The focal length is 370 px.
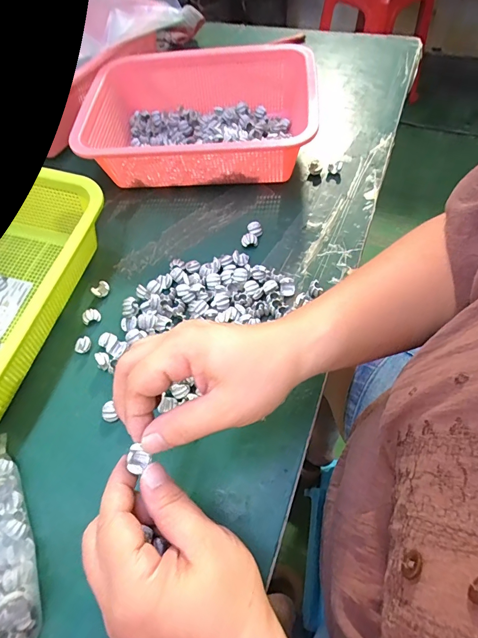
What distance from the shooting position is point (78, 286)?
0.385 meters

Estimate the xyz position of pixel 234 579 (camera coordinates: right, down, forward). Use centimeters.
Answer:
(-0.2, 12.8, 18.2)

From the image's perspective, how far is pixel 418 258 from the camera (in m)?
0.265

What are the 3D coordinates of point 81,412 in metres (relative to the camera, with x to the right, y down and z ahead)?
(-0.140, 0.083, 0.327)

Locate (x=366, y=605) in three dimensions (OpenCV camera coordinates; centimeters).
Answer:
(7.8, 17.5, 22.6)

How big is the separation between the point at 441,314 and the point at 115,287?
0.994ft

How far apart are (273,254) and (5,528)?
12.82 inches

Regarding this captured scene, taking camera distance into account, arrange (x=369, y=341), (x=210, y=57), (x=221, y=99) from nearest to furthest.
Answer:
(x=369, y=341) → (x=210, y=57) → (x=221, y=99)

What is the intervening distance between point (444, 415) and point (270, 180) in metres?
0.325

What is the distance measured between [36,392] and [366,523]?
294 millimetres

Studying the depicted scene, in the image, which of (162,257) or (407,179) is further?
(407,179)

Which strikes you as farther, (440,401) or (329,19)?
(329,19)

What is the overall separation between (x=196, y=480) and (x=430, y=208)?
5.011ft

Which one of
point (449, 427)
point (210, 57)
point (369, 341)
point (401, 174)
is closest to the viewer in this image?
point (449, 427)

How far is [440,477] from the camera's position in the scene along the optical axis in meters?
0.180

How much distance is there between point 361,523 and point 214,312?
202mm

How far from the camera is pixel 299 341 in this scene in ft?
0.723

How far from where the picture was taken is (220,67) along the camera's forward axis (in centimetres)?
47.4

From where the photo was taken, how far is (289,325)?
9.10 inches

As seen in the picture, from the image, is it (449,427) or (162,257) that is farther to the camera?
(162,257)

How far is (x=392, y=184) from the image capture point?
1398 millimetres

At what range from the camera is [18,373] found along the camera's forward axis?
1.091 ft

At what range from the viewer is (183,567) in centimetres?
18.1
